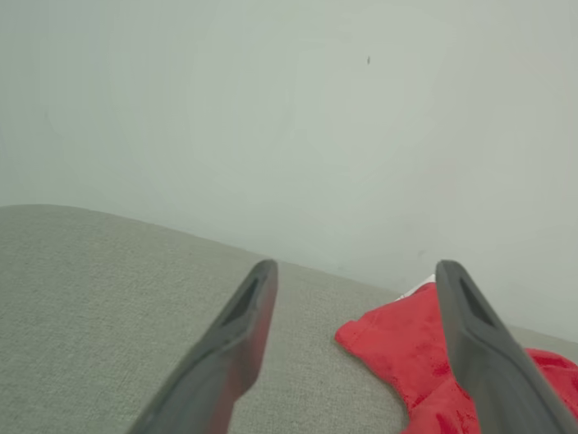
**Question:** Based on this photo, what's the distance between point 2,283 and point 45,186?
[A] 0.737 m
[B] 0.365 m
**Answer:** B

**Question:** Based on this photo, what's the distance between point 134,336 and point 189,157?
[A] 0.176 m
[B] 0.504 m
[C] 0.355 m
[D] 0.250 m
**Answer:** C

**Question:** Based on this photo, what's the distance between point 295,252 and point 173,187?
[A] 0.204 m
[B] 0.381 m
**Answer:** A

